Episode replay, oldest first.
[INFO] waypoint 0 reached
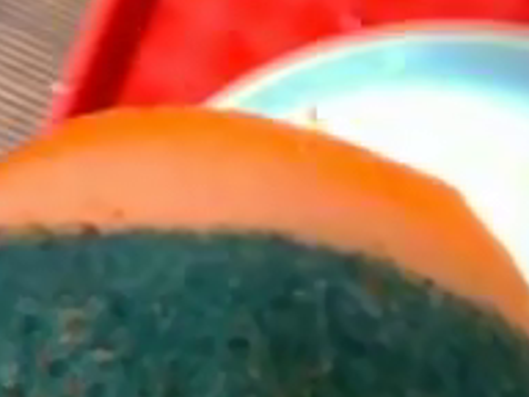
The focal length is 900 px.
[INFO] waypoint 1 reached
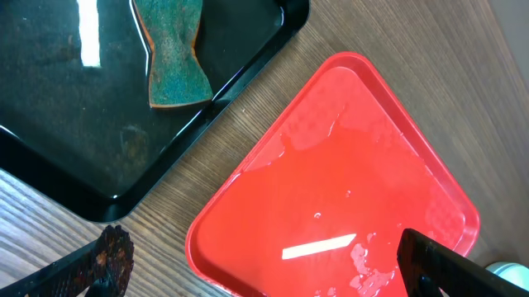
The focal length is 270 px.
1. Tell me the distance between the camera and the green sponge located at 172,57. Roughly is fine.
Approximately 216 mm
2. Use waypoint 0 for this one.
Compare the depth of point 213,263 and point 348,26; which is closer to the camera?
Point 213,263
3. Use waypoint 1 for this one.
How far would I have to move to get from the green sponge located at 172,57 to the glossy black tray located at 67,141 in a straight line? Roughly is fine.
Approximately 115 mm
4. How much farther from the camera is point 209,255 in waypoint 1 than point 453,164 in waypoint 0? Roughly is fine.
69 mm
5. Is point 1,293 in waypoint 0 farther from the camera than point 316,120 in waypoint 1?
No
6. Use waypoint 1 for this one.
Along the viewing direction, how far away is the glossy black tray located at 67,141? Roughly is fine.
Approximately 224 mm
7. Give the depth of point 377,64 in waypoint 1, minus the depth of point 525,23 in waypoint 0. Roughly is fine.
76 mm
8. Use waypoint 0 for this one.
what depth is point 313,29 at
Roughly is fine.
Approximately 245 mm
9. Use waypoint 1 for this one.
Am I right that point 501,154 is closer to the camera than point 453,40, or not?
No
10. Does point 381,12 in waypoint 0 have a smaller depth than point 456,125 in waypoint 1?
Yes
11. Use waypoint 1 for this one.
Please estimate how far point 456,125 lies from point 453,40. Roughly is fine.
Approximately 123 mm
